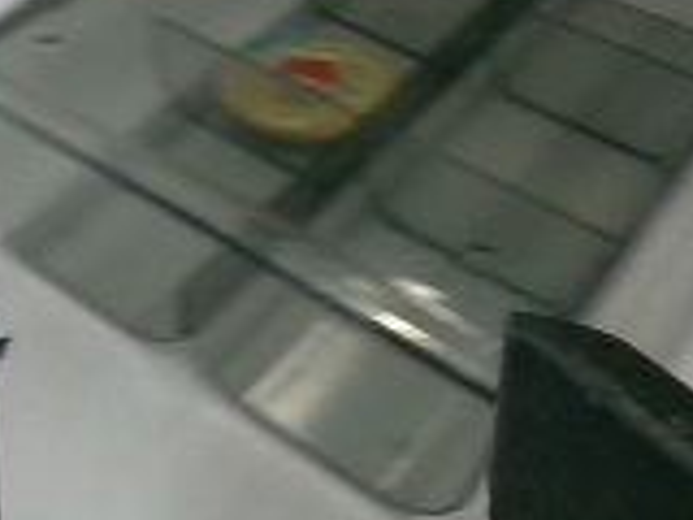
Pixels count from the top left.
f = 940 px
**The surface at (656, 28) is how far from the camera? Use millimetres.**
Somewhere near 289 mm.

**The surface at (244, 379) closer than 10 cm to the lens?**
no

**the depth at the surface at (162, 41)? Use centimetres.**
Roughly 22.7 cm from the viewpoint.

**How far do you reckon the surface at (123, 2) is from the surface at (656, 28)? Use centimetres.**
My estimate is 15.6 cm.

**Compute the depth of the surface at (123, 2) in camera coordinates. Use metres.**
Approximately 0.212 m.

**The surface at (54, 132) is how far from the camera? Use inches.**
Roughly 6.6 in from the viewpoint.

